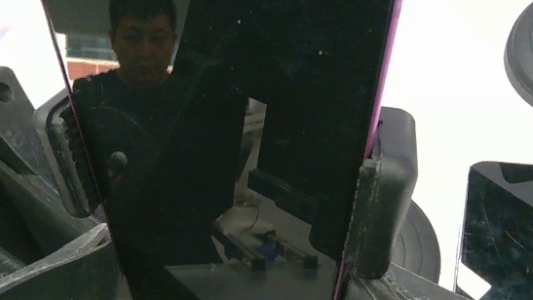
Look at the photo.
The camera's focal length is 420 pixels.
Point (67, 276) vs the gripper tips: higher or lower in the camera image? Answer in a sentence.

Point (67, 276) is lower in the camera image.

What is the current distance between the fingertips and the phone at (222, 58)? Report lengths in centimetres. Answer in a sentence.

The separation between the fingertips and the phone at (222, 58) measures 8.3 cm.

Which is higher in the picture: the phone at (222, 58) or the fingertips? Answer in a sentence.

The phone at (222, 58) is higher in the picture.

